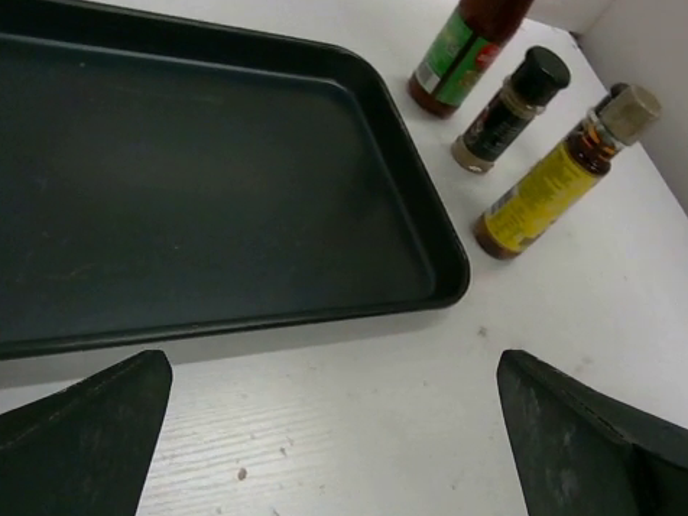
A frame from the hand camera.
Question: In the direction the gripper is pointing, how far off is the black tray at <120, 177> (cm)? Roughly is fine. Say it as you would aloud.
Answer: eighteen centimetres

Question: In the direction the gripper is pointing, how far off is the slim bottle at <493, 7> (cm)? Roughly is fine. Say it as you would aloud.
Answer: thirty-six centimetres

Question: Tell me the sideways offset of the black tray relative to the end effector. Report lengths in cm. Roughly is fine. Say it as you would aloud.
Answer: left: thirteen centimetres

